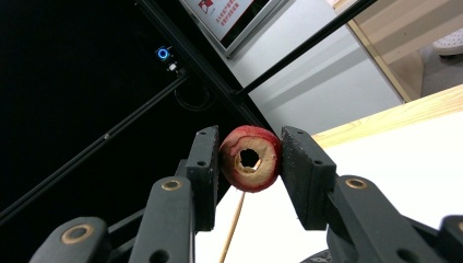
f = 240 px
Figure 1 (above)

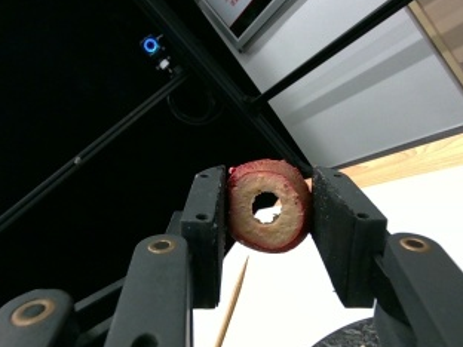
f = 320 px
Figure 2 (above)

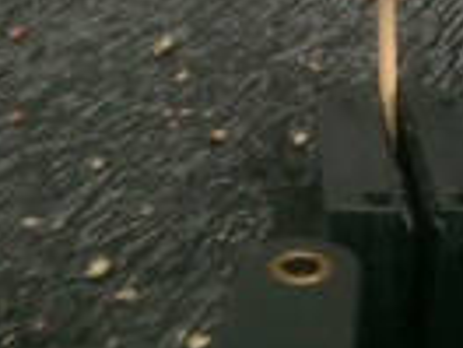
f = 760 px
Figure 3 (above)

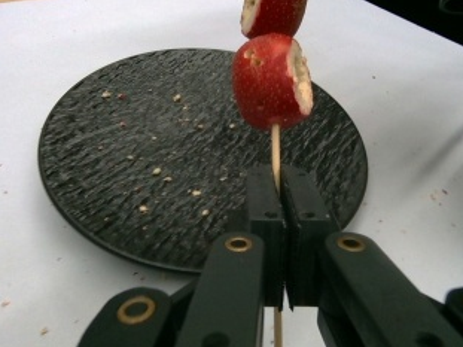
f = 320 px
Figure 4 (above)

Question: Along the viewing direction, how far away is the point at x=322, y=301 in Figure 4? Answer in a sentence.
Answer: It's roughly 0.07 m from the lens.

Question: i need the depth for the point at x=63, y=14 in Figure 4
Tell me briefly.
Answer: 0.34 m or so.

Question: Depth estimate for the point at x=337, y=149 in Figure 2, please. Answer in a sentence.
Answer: The depth is 1.79 m.

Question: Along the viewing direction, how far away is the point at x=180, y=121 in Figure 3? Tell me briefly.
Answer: Roughly 0.22 m from the viewpoint.

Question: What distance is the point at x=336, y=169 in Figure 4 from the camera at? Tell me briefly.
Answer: Estimated at 0.21 m.

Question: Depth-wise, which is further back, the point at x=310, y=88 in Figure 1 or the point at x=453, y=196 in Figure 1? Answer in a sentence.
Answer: That's the point at x=310, y=88 in Figure 1.

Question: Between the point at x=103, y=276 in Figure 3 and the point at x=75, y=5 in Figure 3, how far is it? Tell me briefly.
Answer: Roughly 0.09 m.

